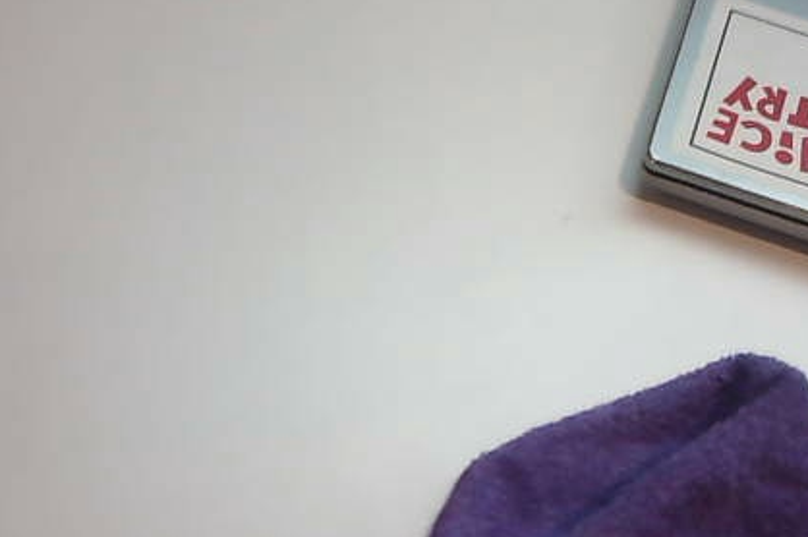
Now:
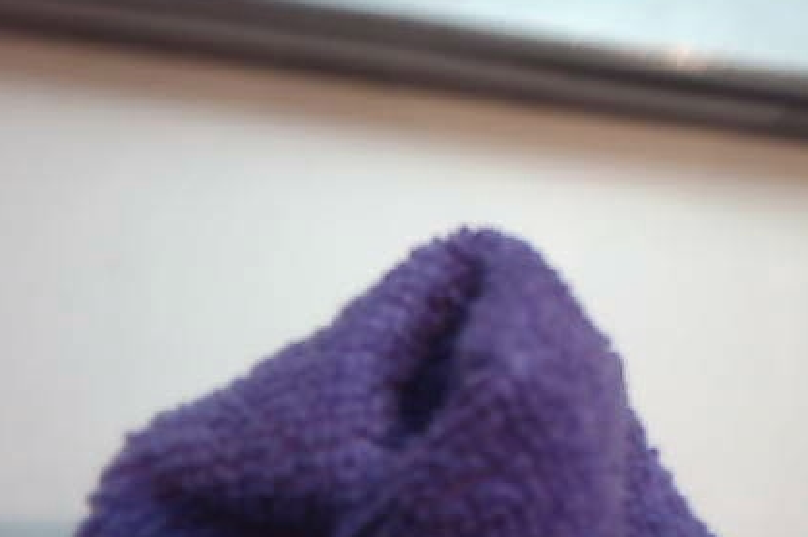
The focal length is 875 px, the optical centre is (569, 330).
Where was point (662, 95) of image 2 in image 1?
out of view
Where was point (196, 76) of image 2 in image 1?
[772, 249]
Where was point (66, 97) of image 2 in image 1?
[717, 248]
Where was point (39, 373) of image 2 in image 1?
[706, 365]
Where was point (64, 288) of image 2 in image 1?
[716, 331]
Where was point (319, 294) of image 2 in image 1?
out of view
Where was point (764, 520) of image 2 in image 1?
out of view
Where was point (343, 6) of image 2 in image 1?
out of view
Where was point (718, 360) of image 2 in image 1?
out of view
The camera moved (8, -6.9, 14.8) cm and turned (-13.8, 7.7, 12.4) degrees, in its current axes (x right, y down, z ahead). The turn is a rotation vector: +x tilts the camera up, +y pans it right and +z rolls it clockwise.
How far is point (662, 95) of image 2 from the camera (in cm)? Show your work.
Match in image 1: out of view, so can't triangulate
Estimated depth ≈ 15.9 cm
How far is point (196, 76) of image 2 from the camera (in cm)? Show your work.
Match in image 1: (772, 249)
Lens distortion: small
Corrected for the turn = (772, 249) rotated by (13.8, -7.7, -12.4) degrees = (613, 1)
Parallax in x = 613 − 196 = 417 px
Pixels from centre = 613 − 569 = 44 px
Depth = (focal length × move right − pixels from centre × move ahead) / parallax = (875 × 8 − 44 × 14.8) / 417 = (7000 − 651.2) / 417 = 6348.8 / 417 = 15.2 cm
